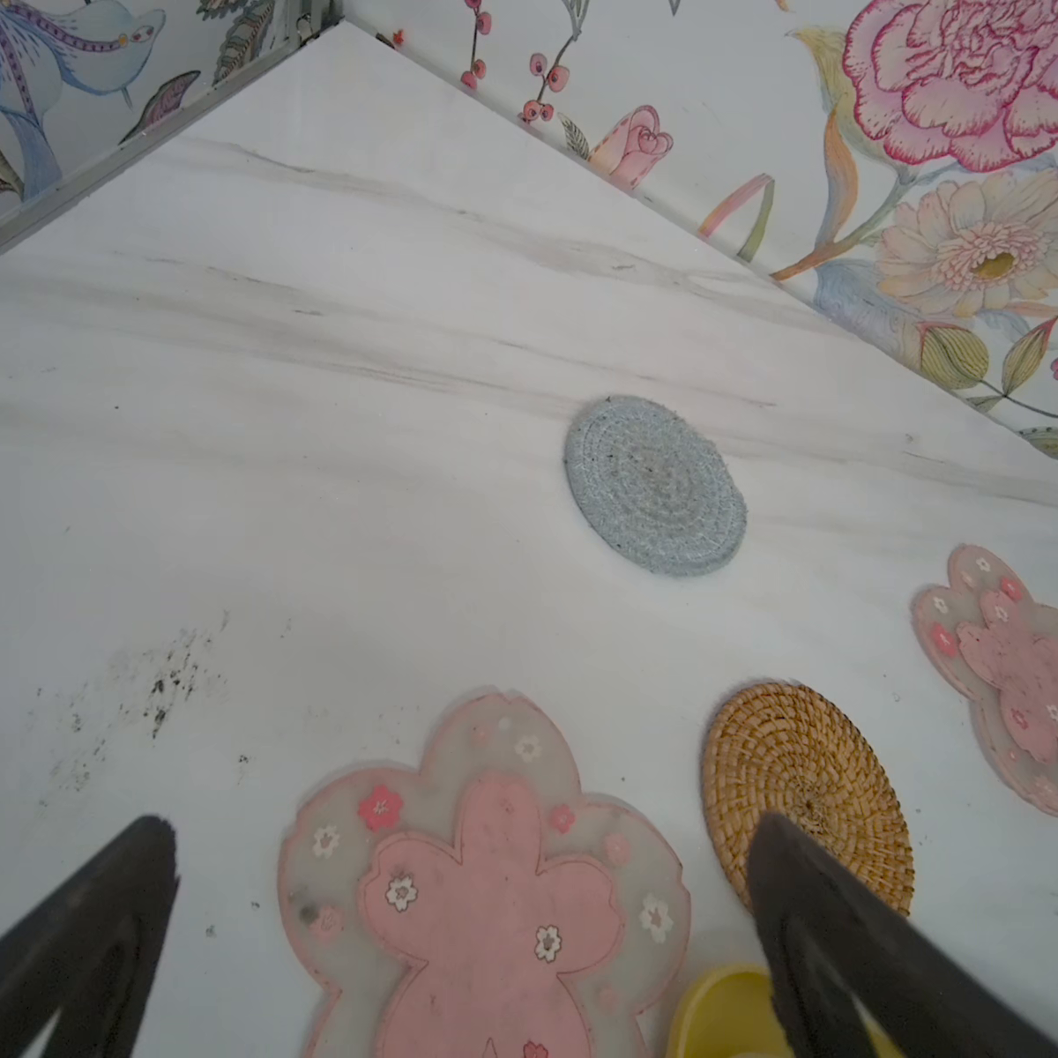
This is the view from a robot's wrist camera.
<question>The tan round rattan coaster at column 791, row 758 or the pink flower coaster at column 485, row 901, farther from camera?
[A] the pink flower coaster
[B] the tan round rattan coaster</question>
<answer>B</answer>
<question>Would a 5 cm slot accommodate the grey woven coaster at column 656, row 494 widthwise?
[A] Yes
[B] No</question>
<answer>B</answer>
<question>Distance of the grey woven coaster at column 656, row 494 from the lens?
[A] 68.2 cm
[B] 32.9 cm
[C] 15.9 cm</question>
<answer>B</answer>
